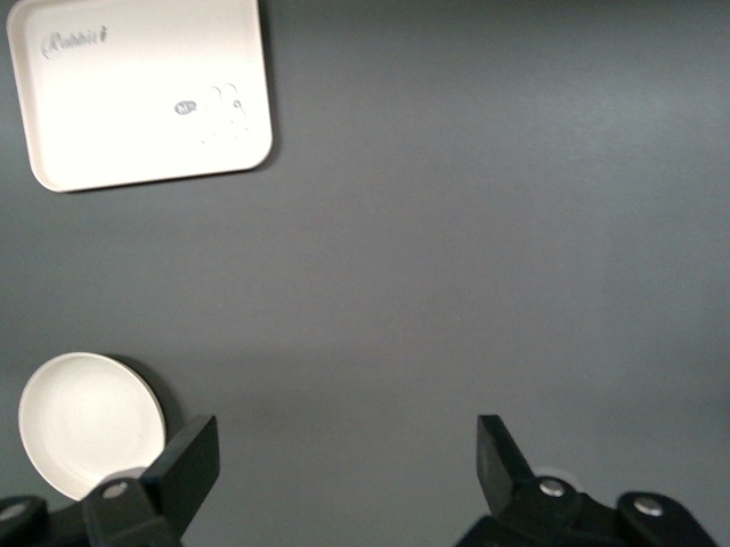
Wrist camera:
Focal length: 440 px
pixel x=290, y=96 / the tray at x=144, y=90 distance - 18.0 cm
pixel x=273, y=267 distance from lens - 51.9 cm
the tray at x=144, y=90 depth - 51.7 cm
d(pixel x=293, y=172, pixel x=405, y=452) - 35.3 cm
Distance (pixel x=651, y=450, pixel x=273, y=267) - 47.2 cm
